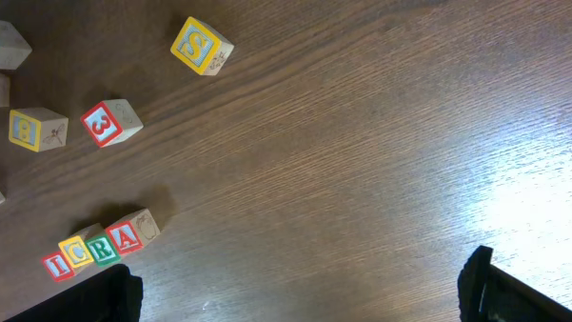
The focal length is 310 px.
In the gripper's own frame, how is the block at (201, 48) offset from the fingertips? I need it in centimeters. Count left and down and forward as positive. [6.2, -5.9, 17.4]
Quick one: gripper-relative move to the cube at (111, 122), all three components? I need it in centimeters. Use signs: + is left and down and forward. [14.5, -0.1, 17.8]
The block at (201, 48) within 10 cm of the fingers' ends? no
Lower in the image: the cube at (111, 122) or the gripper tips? the gripper tips
